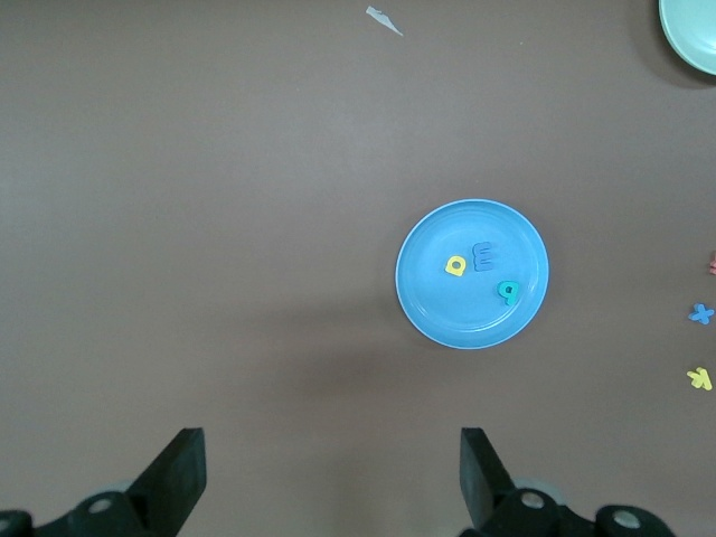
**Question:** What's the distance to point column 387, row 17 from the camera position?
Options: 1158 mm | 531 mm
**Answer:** 531 mm

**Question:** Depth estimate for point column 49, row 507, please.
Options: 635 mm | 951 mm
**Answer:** 635 mm

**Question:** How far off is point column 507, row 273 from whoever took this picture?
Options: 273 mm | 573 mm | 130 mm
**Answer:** 573 mm

